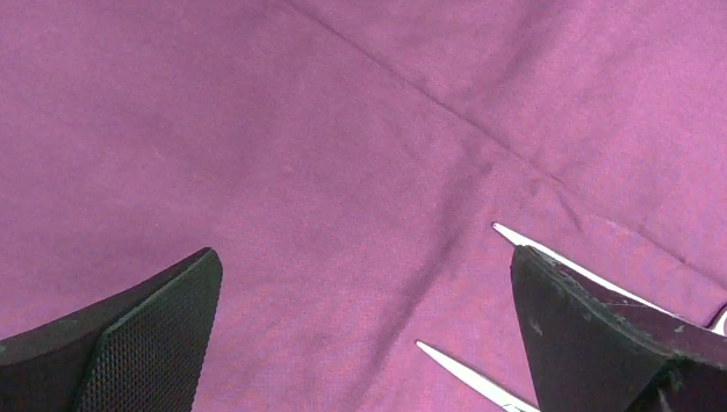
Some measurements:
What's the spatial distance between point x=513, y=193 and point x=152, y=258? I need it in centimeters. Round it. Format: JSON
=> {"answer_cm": 17}
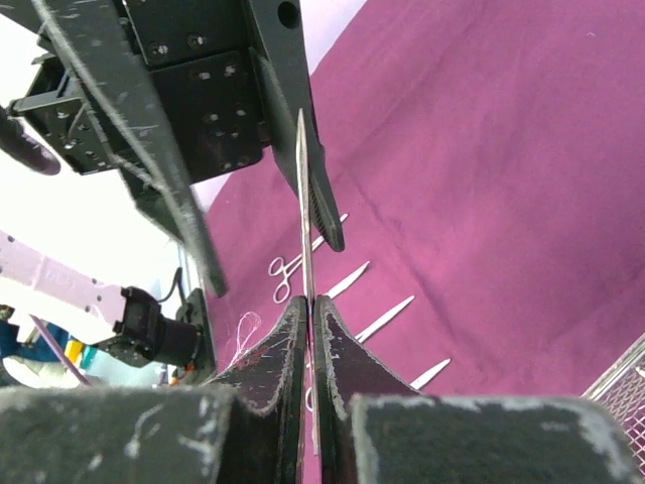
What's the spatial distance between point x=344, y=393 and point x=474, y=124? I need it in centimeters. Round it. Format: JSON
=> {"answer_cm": 40}
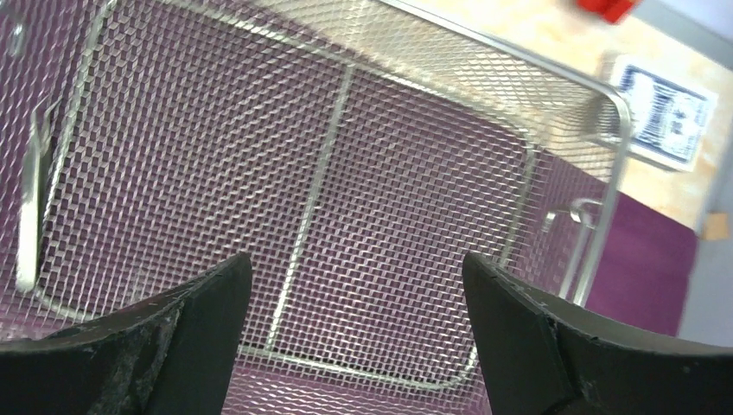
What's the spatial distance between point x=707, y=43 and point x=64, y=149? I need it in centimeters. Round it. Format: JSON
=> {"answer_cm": 51}
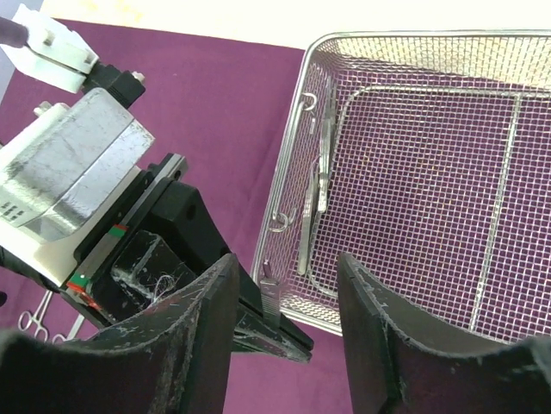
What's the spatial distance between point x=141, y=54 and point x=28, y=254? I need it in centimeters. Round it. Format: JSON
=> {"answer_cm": 48}
